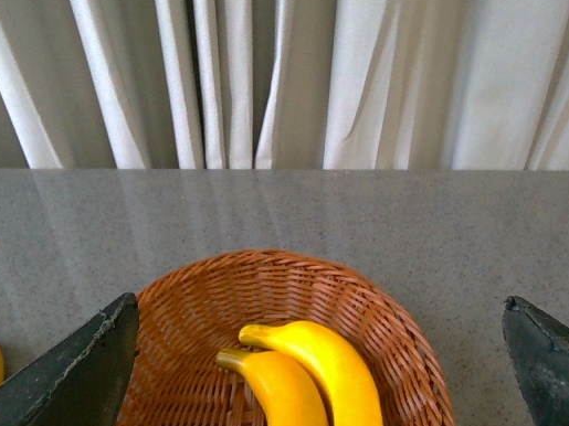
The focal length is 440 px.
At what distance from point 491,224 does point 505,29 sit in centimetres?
23.0

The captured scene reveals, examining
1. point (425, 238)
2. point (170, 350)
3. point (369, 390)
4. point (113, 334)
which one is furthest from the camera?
point (425, 238)

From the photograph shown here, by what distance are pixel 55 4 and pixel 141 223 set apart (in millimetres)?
301

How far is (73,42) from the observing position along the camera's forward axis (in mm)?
577

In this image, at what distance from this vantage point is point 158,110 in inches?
24.53

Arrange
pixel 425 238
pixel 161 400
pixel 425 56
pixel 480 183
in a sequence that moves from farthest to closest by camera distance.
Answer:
1. pixel 480 183
2. pixel 425 56
3. pixel 425 238
4. pixel 161 400

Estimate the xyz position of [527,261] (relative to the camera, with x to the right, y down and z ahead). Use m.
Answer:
(0.259, 0.051, 0.465)

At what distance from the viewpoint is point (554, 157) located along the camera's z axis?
0.61 m

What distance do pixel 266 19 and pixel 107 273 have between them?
0.35 meters

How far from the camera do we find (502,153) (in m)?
0.61

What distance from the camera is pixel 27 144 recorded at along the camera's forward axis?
0.63 meters

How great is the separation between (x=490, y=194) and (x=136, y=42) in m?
0.51

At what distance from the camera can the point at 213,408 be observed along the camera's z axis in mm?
316

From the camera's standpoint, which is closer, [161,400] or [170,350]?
[161,400]

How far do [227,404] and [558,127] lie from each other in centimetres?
54.6

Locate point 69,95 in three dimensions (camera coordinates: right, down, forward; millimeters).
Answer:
(-307, -168, 623)

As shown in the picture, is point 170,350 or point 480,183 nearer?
point 170,350

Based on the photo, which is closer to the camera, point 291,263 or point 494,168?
point 291,263

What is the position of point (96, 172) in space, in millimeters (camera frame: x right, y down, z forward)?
(-275, -59, 642)

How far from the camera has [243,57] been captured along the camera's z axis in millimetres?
536

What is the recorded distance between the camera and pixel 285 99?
23.07 inches

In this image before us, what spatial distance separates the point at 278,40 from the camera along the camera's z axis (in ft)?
1.70

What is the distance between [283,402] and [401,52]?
0.42 meters
